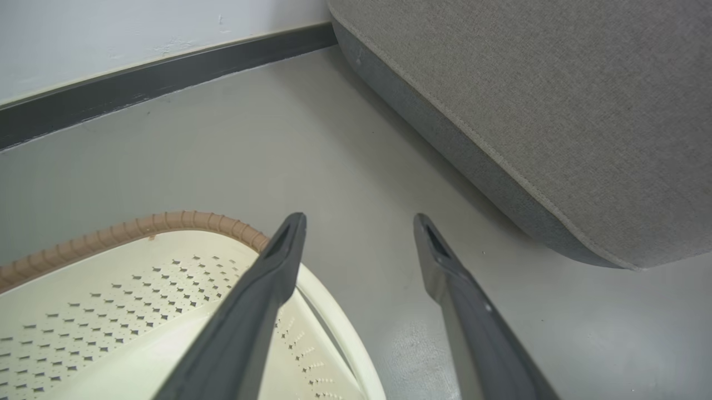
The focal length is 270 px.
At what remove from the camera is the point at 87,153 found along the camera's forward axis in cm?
30.8

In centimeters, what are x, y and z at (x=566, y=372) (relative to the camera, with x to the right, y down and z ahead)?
(28.8, 21.8, 35.2)

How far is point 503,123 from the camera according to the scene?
0.957 ft

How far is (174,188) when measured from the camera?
1.052ft

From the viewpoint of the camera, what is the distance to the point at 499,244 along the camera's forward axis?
417mm

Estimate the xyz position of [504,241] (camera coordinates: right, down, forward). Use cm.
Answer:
(23.4, 4.5, 42.2)

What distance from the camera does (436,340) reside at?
12.88 inches

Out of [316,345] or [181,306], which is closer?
[316,345]

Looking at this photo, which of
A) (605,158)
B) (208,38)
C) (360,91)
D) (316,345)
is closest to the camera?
(316,345)

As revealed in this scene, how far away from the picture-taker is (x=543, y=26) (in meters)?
0.227

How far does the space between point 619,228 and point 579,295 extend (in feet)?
0.707

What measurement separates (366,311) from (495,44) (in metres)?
0.316

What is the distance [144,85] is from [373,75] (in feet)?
1.045

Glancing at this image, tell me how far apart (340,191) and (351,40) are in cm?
22.1

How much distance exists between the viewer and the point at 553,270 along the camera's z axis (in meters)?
0.425

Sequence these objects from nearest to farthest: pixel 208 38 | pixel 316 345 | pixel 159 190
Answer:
pixel 316 345 < pixel 159 190 < pixel 208 38

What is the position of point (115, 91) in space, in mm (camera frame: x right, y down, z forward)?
(-308, -157, 331)

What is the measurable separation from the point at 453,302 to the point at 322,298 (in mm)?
103

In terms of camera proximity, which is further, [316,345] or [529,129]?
[529,129]

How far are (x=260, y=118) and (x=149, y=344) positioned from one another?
31.4cm

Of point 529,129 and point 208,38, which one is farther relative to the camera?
point 208,38

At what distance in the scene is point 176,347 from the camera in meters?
0.248

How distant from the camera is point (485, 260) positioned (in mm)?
398
